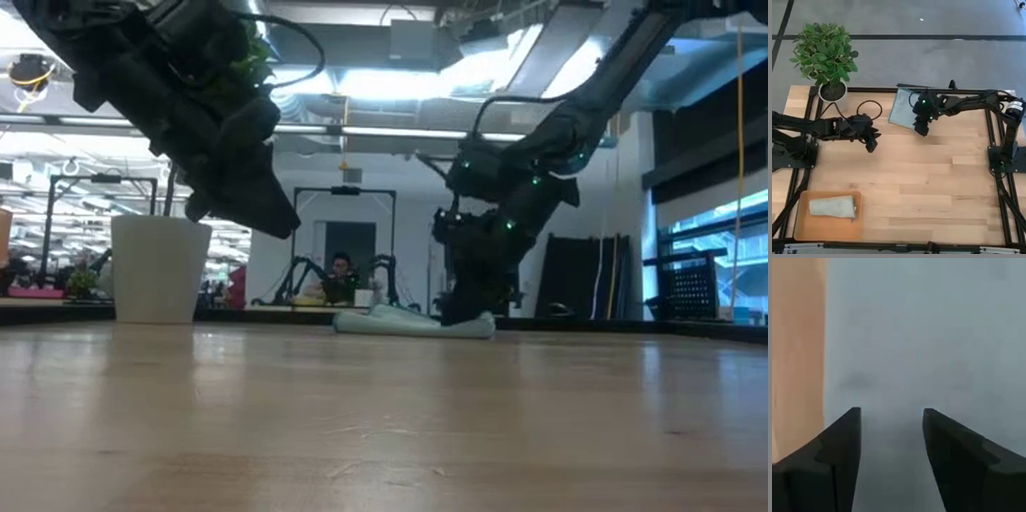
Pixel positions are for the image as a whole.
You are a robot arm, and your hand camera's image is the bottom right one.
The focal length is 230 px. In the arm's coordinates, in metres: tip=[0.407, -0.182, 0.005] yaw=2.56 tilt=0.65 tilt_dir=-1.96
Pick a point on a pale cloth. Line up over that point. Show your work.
Pale cloth: at (963, 342)
Going straight down, the gripper lands at: (894, 426)
Offset right in the picture ≈ 0.039 m
Offset up in the picture ≈ 0.043 m
Picture right, in the arm's axes = (cos(yaw), sin(yaw)) = (cos(2.56), sin(2.56)) = (-0.836, 0.549)
Picture up, in the arm's axes = (-sin(yaw), cos(yaw)) = (-0.549, -0.836)
Move = offset right × picture right + offset up × picture up = 0.039 × (-0.836, 0.549) + 0.043 × (-0.549, -0.836) = (-0.056, -0.015) m
Target = tip + move = (0.407, -0.182) + (-0.056, -0.015) = (0.351, -0.197) m
Length of the move = √((-0.056)² + (-0.015)²) = 0.058 m
Lined up to begin with (within 0.02 m)? 0.058 ≥ 0.02, so no
